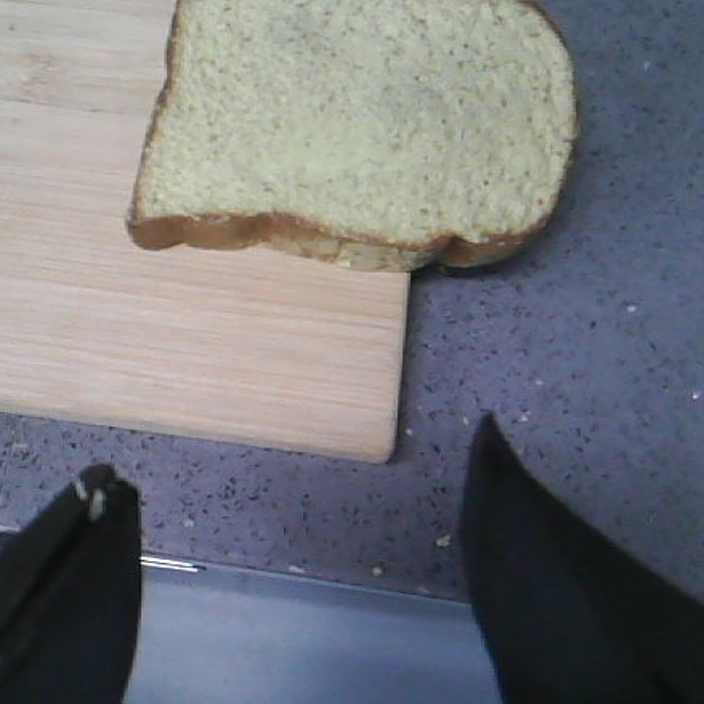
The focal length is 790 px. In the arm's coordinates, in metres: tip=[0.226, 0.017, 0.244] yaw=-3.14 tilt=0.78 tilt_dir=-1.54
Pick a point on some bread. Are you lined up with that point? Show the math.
Bread: pixel (358, 117)
Spot straight below the gripper: (312, 589)
Offset right in the picture ≈ 0.021 m
Offset up in the picture ≈ 0.146 m
Picture right, in the arm's axes = (cos(yaw), sin(yaw)) = (cos(-3.14), sin(-3.14)) = (-1.000, -0.002)
Picture up, in the arm's axes = (-sin(yaw), cos(yaw)) = (0.002, -1.000)
Move = offset right × picture right + offset up × picture up = 0.021 × (-1.000, -0.002) + 0.146 × (0.002, -1.000) = (-0.021, -0.146) m
New position = tip + move = (0.226, 0.017) + (-0.021, -0.146) = (0.205, -0.129) m
Distance to move = √((-0.021)² + (-0.146)²) = 0.148 m
Lined up (within 0.02 m)? 0.148 ≥ 0.02, so no
